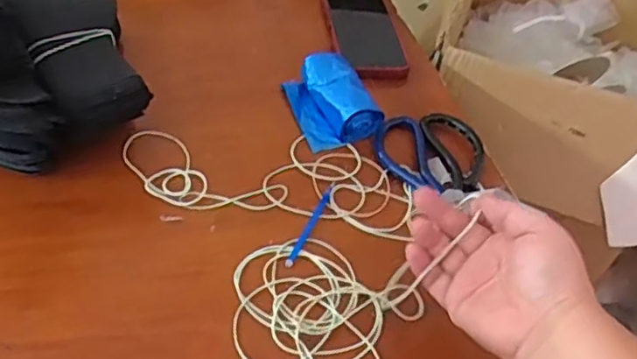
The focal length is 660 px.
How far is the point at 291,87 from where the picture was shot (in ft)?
2.283

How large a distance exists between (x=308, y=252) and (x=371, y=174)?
11.3 cm

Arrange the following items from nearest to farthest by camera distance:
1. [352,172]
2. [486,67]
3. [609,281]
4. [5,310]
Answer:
[5,310] < [352,172] < [486,67] < [609,281]

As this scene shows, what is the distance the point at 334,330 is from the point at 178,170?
210mm

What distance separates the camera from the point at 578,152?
78.4cm

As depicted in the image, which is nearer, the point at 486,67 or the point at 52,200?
the point at 52,200

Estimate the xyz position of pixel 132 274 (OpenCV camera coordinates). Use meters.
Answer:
(-0.145, 0.074, 0.513)

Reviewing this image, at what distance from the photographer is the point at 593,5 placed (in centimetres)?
102.9

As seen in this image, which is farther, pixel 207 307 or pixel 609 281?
pixel 609 281

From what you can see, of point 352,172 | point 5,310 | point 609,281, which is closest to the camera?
point 5,310

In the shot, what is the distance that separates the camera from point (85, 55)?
1.888ft

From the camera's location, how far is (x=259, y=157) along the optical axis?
622 millimetres

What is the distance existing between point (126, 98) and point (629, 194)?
58.5 centimetres

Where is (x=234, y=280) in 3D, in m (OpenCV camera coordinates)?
(-0.066, 0.080, 0.522)

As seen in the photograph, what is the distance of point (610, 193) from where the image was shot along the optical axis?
79.1 cm

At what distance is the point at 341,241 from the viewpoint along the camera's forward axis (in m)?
0.563

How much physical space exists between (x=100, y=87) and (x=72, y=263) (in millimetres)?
151

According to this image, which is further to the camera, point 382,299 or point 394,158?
point 394,158

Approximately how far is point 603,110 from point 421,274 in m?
0.414

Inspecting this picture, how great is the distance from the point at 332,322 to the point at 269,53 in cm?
33.9

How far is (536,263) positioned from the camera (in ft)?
1.339

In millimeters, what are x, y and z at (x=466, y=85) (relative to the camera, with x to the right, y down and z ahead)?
(178, -113, 789)

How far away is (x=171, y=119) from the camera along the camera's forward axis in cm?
64.4
